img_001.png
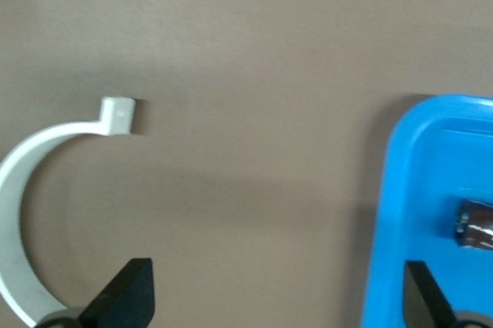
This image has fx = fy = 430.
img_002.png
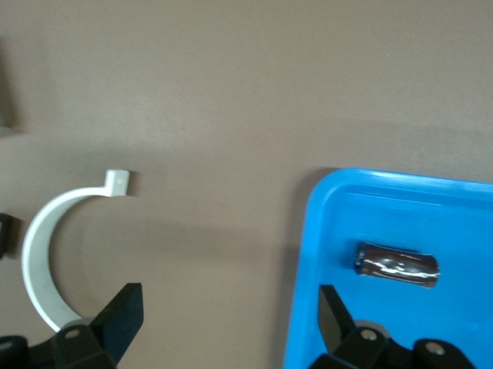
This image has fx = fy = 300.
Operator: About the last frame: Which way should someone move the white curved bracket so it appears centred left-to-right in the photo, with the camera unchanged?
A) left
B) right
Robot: B) right
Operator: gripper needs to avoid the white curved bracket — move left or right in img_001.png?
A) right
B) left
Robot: A) right
